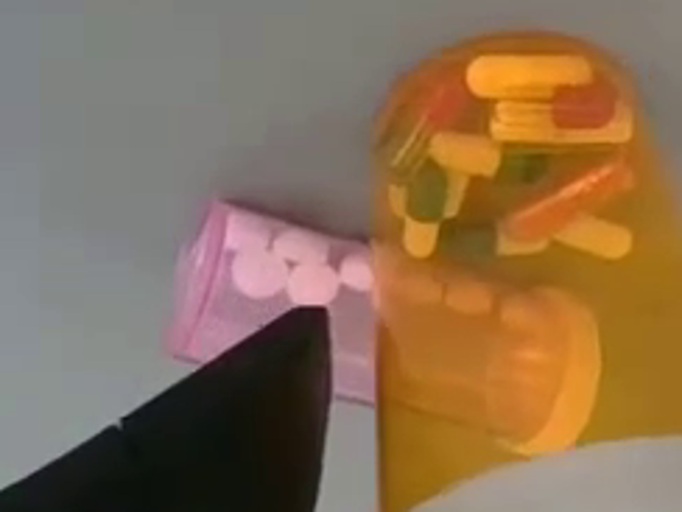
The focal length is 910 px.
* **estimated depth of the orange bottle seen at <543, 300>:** 9.0 centimeters
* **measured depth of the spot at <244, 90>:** 12.0 centimeters
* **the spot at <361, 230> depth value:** 13.9 centimeters
